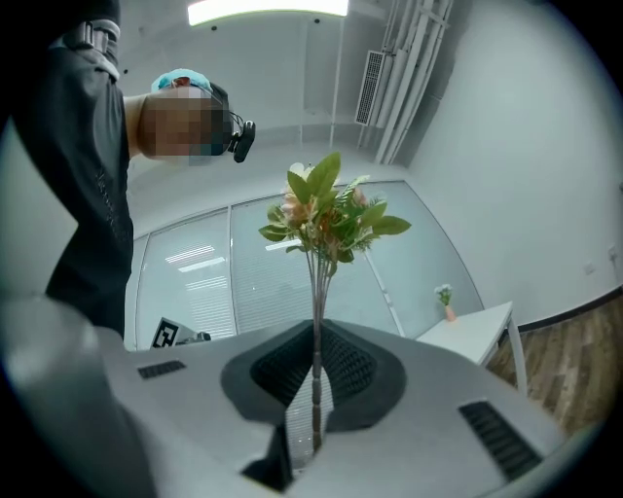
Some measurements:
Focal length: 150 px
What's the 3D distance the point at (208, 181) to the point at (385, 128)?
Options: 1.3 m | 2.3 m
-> 2.3 m
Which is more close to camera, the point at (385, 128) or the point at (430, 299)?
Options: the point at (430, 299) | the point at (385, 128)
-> the point at (430, 299)
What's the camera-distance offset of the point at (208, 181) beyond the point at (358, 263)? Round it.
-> 0.4 m.
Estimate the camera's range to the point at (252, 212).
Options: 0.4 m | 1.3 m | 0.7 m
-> 1.3 m
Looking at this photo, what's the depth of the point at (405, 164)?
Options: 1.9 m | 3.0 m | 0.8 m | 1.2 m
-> 1.9 m
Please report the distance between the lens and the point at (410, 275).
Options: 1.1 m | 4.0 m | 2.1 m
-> 1.1 m
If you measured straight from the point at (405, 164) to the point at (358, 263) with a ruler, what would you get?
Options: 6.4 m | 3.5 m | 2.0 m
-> 2.0 m
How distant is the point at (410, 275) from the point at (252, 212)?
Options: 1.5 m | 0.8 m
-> 1.5 m
